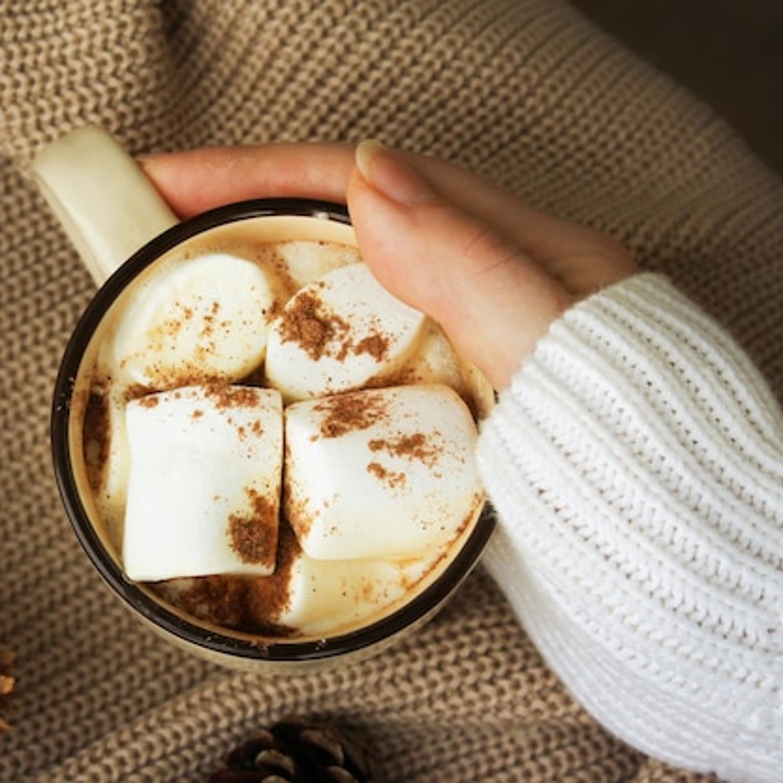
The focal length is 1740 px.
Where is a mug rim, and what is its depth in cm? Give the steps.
Position in the image: (113, 566)
Opposite edges: (117, 269), (323, 660)
Apparent span = √((323 − 117)² + (660 − 269)²) = 442 px
Real span ≈ 8.3 cm
Depth = focal length × real span / apparent span = 1740 × 8.3 / 442 = 32.7 cm
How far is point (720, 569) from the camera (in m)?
0.336
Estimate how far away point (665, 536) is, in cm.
33.5
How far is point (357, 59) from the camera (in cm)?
41.6
